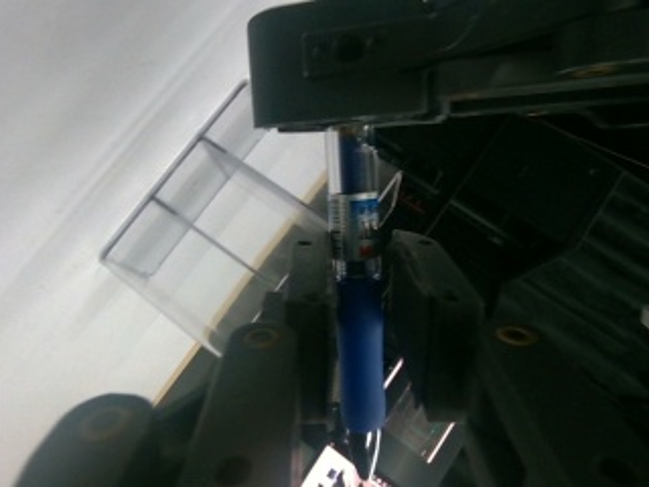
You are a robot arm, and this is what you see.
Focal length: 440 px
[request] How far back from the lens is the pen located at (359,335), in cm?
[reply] roughly 9.3 centimeters
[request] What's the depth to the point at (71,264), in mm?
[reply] roughly 209 millimeters
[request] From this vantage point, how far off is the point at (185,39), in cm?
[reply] roughly 18.8 centimeters
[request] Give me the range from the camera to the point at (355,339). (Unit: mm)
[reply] roughly 93 millimeters
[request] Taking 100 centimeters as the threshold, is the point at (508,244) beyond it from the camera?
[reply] yes
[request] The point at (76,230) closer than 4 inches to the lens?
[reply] no
